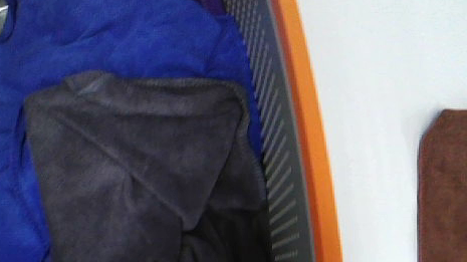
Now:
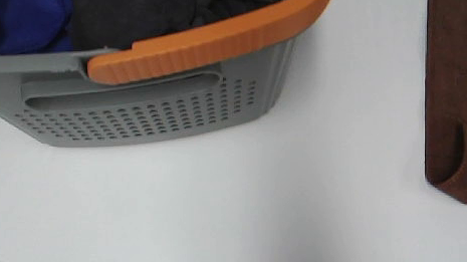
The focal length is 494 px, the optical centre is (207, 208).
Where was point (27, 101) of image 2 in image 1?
out of view
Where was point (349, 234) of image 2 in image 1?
out of view
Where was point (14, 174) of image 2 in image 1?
out of view
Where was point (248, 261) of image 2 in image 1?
out of view
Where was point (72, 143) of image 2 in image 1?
out of view
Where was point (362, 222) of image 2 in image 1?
out of view
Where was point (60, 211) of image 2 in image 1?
out of view
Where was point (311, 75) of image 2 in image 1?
out of view
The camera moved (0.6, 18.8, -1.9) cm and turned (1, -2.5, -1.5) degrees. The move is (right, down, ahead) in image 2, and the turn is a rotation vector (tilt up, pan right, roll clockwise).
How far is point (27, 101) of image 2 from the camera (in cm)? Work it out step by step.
Same point in image 1: out of view, so can't triangulate
Depth ≈ 31.1 cm
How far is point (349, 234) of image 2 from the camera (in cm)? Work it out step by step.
Same point in image 1: out of view, so can't triangulate
Depth ≈ 41.9 cm
